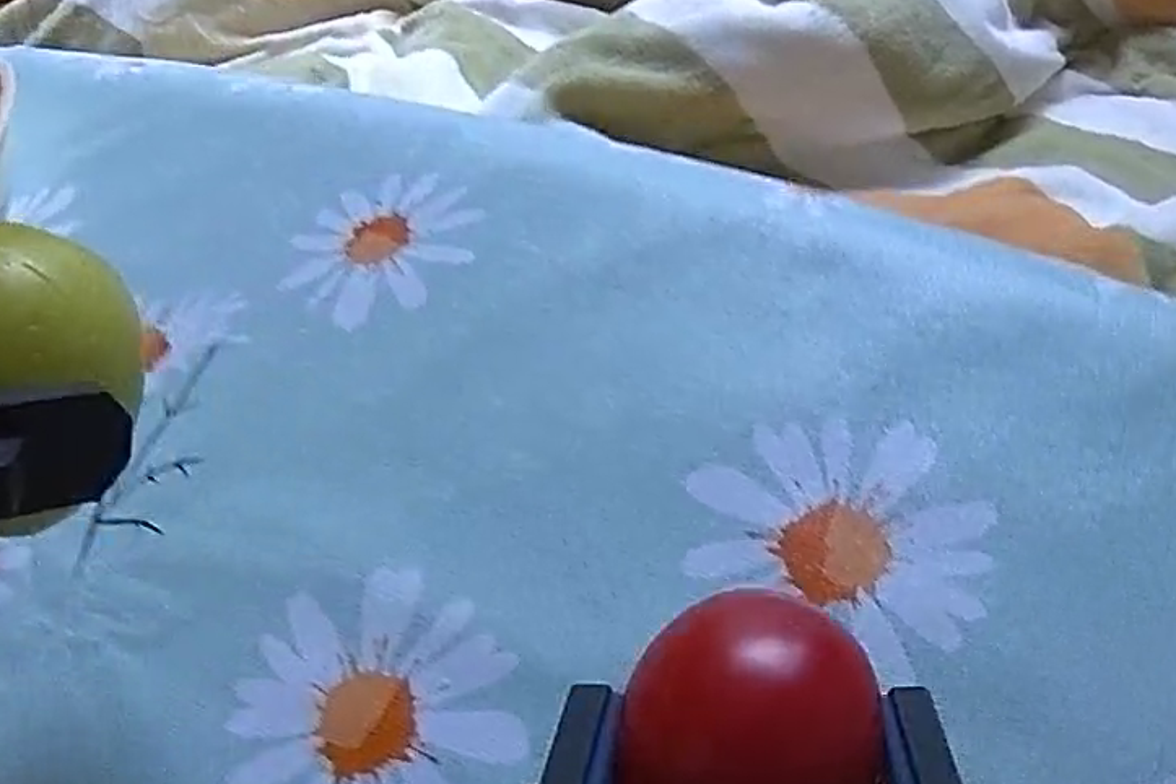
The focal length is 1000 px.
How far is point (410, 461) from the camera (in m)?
0.212
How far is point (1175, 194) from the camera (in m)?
0.482
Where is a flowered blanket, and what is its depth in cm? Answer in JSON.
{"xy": [1141, 36], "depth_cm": 59.7}
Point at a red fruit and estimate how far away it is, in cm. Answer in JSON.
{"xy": [752, 711], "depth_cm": 10.4}
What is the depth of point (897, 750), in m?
0.104
